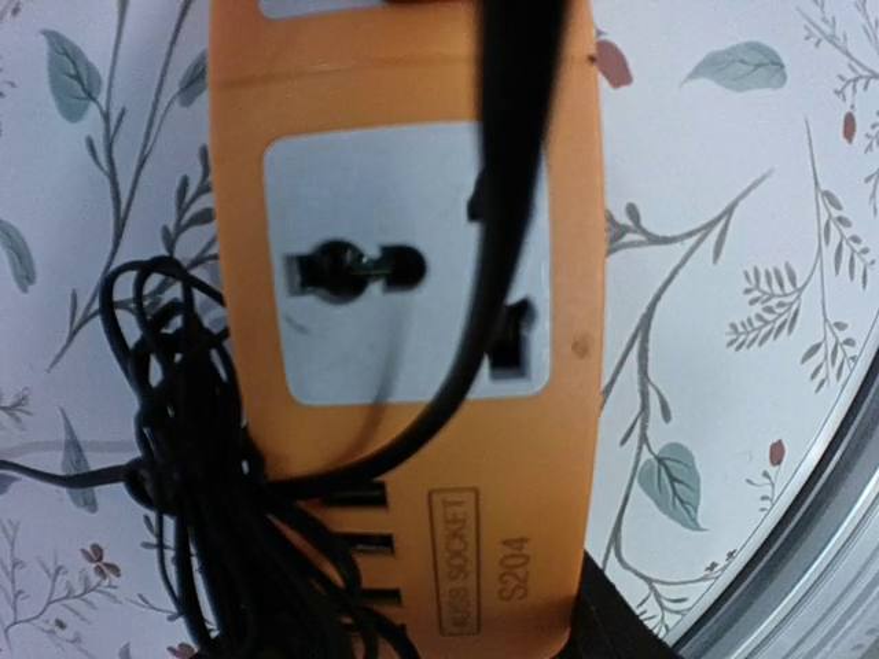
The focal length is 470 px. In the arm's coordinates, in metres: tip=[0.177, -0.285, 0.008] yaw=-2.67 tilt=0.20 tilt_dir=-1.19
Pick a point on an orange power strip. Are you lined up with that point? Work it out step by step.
Orange power strip: at (469, 536)
Going straight down, the gripper lands at: (437, 564)
Offset right in the picture ≈ 0.004 m
Offset up in the picture ≈ 0.027 m
Picture right, in the arm's axes = (cos(yaw), sin(yaw)) = (cos(-2.67), sin(-2.67)) = (-0.891, -0.454)
Picture up, in the arm's axes = (-sin(yaw), cos(yaw)) = (0.454, -0.891)
Move = offset right × picture right + offset up × picture up = 0.004 × (-0.891, -0.454) + 0.027 × (0.454, -0.891) = (0.009, -0.026) m
Target = tip + move = (0.177, -0.285) + (0.009, -0.026) = (0.186, -0.311) m
Distance to move = √(0.009² + (-0.026)²) = 0.028 m
Lined up (within 0.02 m)? 0.028 ≥ 0.02, so no
